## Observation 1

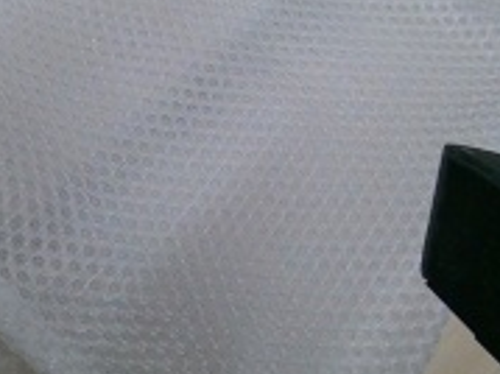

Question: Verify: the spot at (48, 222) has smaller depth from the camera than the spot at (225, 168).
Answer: Yes.

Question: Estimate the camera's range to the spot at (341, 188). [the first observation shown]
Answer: About 177 mm.

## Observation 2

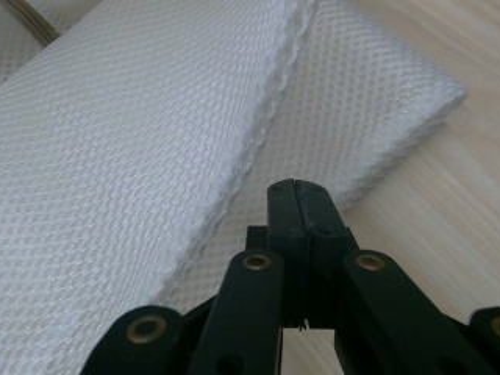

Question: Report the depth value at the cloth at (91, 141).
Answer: About 136 mm.

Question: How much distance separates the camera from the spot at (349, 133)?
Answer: About 125 mm.

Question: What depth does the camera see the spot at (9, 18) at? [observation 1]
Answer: About 153 mm.

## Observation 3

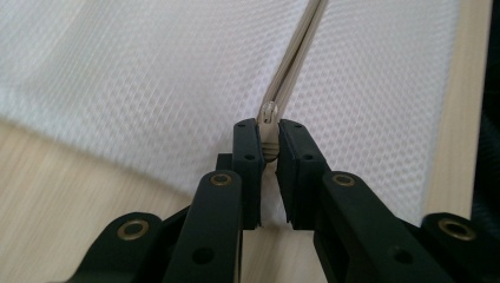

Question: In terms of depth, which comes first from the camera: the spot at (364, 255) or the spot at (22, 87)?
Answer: The spot at (364, 255).

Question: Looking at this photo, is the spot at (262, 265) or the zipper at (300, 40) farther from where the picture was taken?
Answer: The zipper at (300, 40).

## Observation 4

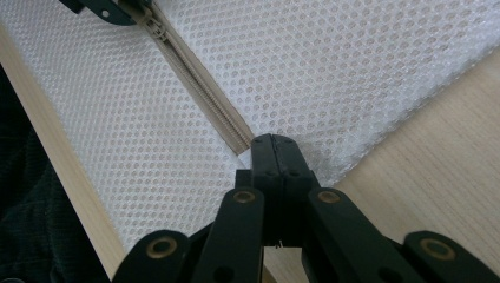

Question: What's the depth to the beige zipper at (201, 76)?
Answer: About 127 mm.

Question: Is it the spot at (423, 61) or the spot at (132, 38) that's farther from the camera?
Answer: The spot at (132, 38).

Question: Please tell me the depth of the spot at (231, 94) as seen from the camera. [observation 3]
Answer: About 129 mm.

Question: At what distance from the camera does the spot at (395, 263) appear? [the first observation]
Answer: About 172 mm.

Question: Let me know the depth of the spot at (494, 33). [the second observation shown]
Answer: About 145 mm.

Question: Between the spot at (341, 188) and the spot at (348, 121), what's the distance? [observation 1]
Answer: About 21 mm.

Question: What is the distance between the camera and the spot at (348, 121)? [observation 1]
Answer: About 185 mm.

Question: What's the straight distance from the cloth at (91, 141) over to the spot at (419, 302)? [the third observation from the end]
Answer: About 127 mm.

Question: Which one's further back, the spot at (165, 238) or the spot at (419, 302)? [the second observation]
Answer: The spot at (165, 238).

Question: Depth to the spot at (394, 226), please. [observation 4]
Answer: About 100 mm.

